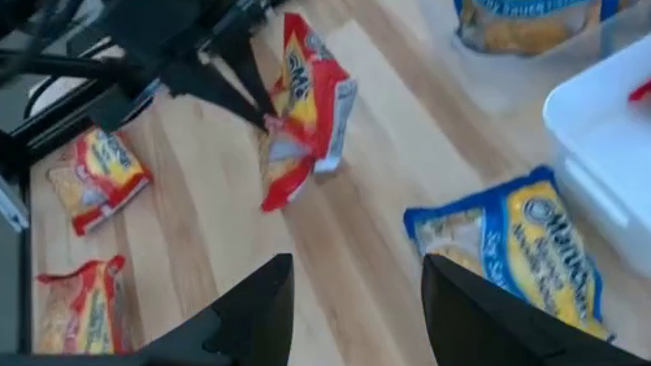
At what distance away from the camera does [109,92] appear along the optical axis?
0.946ft

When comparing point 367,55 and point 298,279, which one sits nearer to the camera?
point 298,279

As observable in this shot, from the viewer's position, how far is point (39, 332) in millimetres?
452

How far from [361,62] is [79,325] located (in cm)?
40.1

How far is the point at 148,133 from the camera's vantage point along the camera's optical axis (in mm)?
548

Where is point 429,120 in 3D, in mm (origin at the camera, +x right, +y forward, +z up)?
(102, 419, 62)

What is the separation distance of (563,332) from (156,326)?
42.2 centimetres

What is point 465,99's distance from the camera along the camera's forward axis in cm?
41.7

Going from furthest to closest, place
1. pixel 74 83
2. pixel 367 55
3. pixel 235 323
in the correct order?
pixel 74 83 > pixel 367 55 > pixel 235 323

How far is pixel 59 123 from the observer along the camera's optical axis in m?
0.594

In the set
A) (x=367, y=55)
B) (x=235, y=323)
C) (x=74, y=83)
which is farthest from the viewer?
(x=74, y=83)

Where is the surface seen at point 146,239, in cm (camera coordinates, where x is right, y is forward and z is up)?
(-20.3, 46.9, -6.4)

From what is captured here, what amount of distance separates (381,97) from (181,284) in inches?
11.25

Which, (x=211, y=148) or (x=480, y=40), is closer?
(x=480, y=40)

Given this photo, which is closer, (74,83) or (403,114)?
(403,114)

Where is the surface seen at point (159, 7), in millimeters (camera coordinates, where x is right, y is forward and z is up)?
(-92, 235, 97)

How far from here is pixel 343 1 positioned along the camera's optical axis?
54.0cm

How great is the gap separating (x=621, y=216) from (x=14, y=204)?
0.647 meters

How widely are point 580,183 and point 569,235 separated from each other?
3.8 cm

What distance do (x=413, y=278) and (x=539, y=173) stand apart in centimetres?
12.9

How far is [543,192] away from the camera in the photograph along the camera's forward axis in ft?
1.033

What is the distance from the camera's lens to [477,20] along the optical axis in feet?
1.330

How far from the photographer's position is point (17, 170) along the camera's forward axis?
58.6 cm
